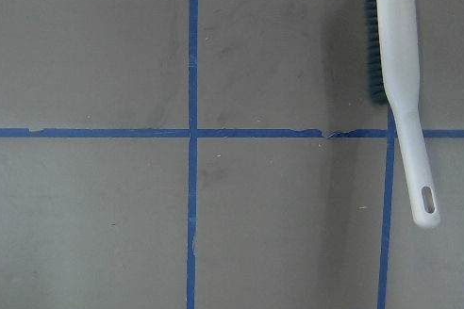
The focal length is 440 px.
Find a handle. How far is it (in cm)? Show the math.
Pixel: (419, 180)
Opposite edges: (405, 111), (429, 227)
Apparent size = √((429 − 405)² + (227 − 111)²) = 118 px
Physical size ≈ 12.4 cm
Depth = focal length × physical size / apparent size = 440 × 12.4 / 118 = 46.2 cm
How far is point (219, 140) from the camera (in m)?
0.518
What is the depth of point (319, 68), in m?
0.514
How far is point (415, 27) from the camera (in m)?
0.466
